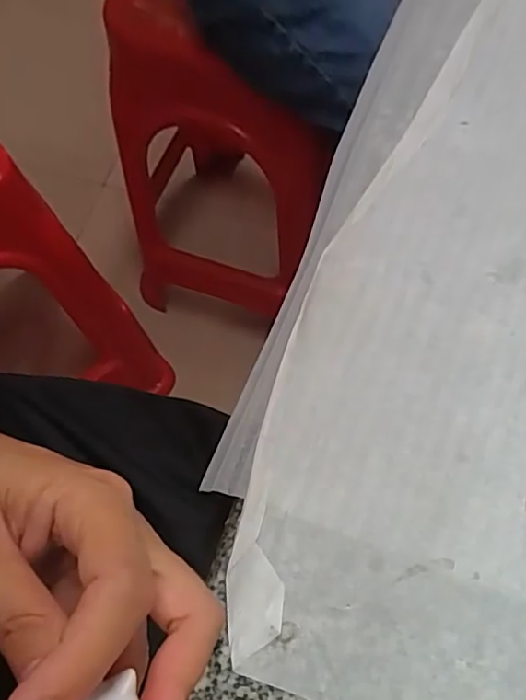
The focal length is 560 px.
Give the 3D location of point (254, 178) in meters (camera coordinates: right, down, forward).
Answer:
(-0.010, -0.330, 1.365)

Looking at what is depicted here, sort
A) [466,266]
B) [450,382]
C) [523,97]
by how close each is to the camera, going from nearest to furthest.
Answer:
[450,382] → [466,266] → [523,97]

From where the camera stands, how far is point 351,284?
0.293m

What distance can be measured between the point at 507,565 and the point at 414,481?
5.3 centimetres

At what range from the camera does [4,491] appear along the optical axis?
0.504 ft

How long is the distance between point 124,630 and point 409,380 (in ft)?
0.591

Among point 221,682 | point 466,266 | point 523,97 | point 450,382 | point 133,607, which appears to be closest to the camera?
point 133,607

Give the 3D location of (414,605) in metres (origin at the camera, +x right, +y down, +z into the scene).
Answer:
(0.063, 0.106, 0.209)

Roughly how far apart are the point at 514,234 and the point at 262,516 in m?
0.195

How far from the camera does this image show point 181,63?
2.704 ft

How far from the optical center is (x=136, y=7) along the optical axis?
0.854 m

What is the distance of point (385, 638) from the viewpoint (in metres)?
0.204

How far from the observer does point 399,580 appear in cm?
21.4

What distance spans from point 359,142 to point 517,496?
0.214 metres

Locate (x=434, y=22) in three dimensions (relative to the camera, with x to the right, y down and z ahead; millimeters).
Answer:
(104, -180, 390)

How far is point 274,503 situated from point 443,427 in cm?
8.4

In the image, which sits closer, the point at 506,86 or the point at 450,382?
the point at 450,382

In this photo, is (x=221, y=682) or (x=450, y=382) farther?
(x=450, y=382)

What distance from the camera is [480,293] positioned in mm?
289

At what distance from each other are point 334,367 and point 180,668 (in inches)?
6.32

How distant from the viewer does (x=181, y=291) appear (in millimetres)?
1202

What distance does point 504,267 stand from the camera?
0.969 ft

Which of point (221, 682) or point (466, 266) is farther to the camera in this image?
point (466, 266)
